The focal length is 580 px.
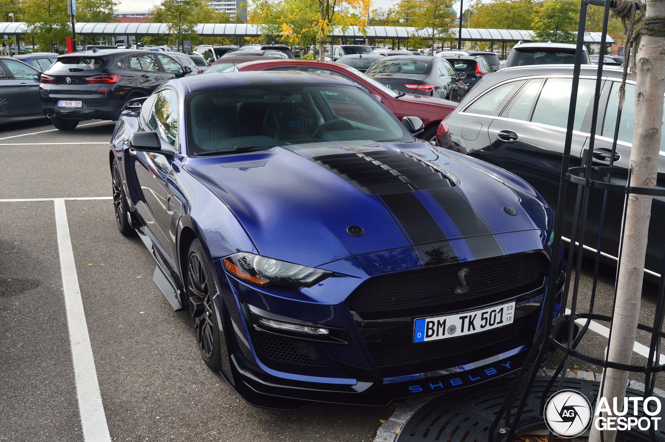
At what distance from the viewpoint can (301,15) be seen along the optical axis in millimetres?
21828

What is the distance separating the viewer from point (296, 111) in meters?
4.11

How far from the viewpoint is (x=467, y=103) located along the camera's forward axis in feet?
19.1

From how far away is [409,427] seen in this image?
2.66 metres

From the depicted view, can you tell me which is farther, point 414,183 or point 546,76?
point 546,76

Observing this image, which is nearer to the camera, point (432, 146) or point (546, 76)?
point (432, 146)

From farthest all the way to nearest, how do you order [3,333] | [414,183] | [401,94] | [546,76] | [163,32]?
[163,32]
[401,94]
[546,76]
[3,333]
[414,183]

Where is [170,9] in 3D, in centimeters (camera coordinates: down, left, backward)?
(-1704, 1308, -4659)

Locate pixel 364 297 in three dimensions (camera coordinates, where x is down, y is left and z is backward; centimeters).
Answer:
(33, -14, -249)

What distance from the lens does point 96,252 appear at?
16.9 ft

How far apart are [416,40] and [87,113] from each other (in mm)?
37860

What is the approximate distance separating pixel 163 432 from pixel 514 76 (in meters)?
4.34

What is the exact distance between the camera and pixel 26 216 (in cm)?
625

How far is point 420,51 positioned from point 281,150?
36778mm

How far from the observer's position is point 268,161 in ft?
11.7

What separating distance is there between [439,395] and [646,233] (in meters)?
1.35

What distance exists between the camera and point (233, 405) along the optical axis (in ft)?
9.52

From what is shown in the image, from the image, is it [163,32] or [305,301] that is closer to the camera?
[305,301]

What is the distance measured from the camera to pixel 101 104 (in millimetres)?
11547

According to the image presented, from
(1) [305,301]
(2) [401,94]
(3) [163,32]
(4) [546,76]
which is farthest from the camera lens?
(3) [163,32]

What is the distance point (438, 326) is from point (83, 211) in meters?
5.16

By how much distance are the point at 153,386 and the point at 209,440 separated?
581mm

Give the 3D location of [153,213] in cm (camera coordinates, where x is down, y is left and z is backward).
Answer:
(-5, 129, -415)
